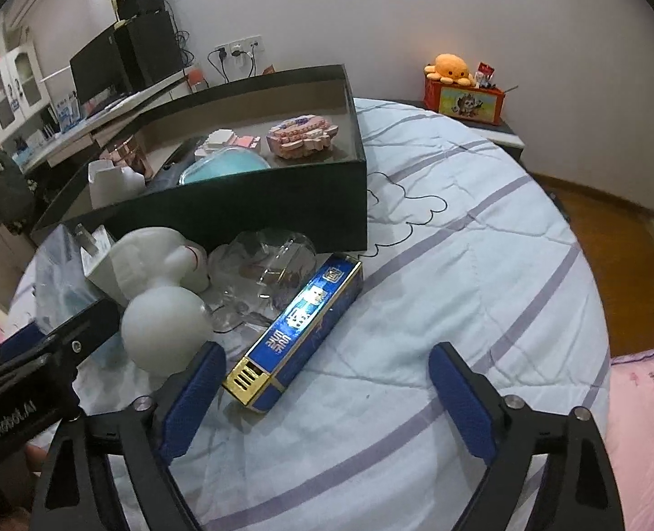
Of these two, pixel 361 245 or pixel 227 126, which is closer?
pixel 361 245

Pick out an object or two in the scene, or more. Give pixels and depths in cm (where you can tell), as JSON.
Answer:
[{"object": "white striped quilt", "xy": [467, 278], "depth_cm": 13.2}, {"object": "pink cover", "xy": [648, 413]}, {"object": "orange plush", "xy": [451, 69], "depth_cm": 81.5}]

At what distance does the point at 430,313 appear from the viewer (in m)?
0.12

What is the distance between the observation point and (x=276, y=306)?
0.12 metres

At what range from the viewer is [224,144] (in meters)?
0.21

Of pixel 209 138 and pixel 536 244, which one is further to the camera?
pixel 209 138

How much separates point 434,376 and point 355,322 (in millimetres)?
43

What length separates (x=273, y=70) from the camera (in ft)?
3.49

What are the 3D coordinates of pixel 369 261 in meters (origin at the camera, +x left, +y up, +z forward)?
(-0.022, 0.002, 0.147)

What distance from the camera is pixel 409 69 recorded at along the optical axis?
101.3 cm

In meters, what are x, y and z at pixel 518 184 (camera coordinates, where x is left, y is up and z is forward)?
(-0.152, 0.065, 0.178)

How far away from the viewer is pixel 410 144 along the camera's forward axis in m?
0.22

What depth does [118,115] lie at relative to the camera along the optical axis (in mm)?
744

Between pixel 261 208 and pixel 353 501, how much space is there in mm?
131

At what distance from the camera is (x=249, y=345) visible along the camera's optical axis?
124 mm

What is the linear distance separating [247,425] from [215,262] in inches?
3.19

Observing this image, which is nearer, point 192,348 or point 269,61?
point 192,348

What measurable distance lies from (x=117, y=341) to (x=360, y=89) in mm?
1363
